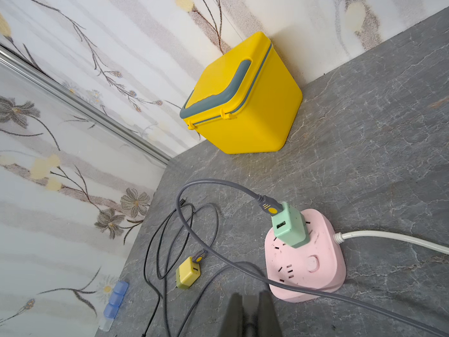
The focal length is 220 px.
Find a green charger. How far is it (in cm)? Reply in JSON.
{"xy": [289, 226], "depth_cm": 25.0}
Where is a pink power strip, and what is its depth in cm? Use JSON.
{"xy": [310, 266], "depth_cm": 25.4}
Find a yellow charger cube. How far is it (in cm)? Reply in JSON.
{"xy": [187, 272], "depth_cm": 42.6}
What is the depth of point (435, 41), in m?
0.316
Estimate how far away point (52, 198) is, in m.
0.668
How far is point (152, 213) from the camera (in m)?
0.760
